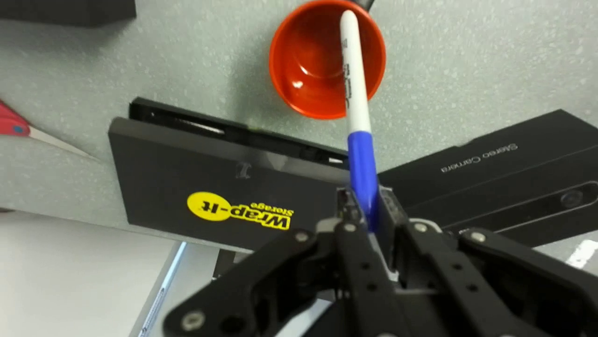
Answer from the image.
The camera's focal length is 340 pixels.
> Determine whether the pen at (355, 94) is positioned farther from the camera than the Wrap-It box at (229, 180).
No
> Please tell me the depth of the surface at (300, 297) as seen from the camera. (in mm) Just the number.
121
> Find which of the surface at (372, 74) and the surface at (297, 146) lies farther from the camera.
surface at (297, 146)
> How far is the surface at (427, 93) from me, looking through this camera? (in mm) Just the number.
354
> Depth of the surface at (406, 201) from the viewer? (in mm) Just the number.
348
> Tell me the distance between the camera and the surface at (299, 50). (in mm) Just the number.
324
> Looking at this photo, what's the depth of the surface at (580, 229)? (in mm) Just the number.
336
